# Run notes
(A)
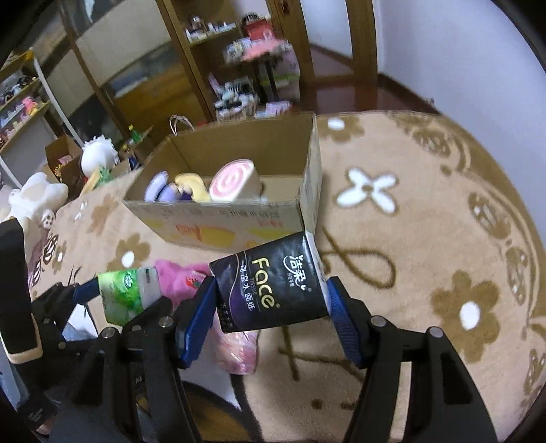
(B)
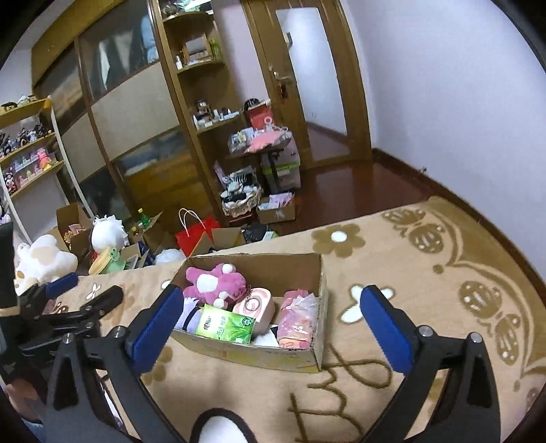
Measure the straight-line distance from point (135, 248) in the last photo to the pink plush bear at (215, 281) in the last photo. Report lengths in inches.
36 inches or so.
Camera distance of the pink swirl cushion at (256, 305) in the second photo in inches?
It's about 12 inches away.
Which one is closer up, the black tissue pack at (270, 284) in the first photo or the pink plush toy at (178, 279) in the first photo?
It looks like the black tissue pack is nearer.
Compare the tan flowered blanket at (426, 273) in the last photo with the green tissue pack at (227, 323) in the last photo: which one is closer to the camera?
The nearer one is the green tissue pack.
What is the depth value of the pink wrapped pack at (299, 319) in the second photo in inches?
I'd estimate 10 inches.
